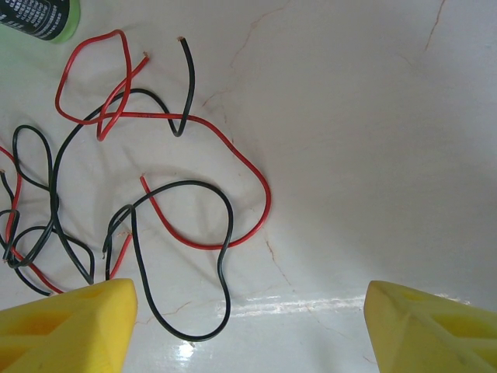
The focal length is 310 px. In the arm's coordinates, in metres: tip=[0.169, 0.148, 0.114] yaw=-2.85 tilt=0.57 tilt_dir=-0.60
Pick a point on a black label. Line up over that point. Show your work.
Black label: pixel (42, 19)
Spot straight below the gripper: (312, 236)
Gap right in the picture ~ -0.202 m
Gap up in the picture ~ 0.157 m
Picture right, in the arm's axes = (cos(yaw), sin(yaw)) = (cos(-2.85), sin(-2.85)) = (-0.958, -0.287)
Picture up, in the arm's axes = (-sin(yaw), cos(yaw)) = (0.287, -0.958)
Move = gap right * picture right + gap up * picture up = -0.202 * (-0.958, -0.287) + 0.157 * (0.287, -0.958) = (0.239, -0.092) m
Target = tip + move = (0.169, 0.148) + (0.239, -0.092) = (0.408, 0.056) m
Distance to move = sqrt(0.239**2 + (-0.092)**2) = 0.256 m
Lined up already (within 0.02 m)? 0.256 >= 0.02, so no
